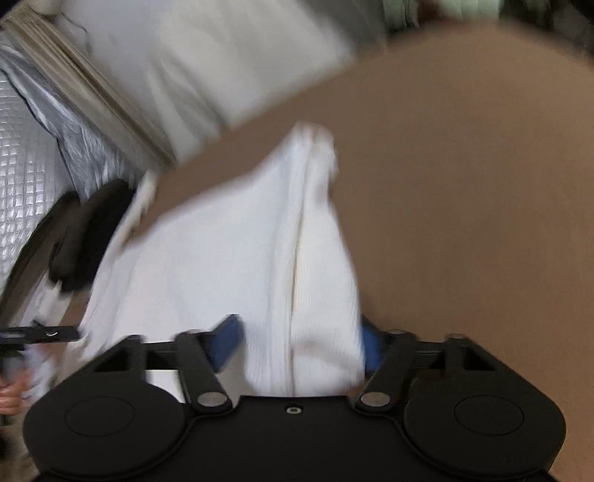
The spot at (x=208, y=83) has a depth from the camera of 780mm.
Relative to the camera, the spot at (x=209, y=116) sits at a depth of 937mm.
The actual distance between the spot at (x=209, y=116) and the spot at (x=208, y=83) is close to 168mm.
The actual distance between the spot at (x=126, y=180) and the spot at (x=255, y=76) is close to 522mm.
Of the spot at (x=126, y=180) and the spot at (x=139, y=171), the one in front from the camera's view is the spot at (x=126, y=180).
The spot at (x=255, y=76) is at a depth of 752mm.
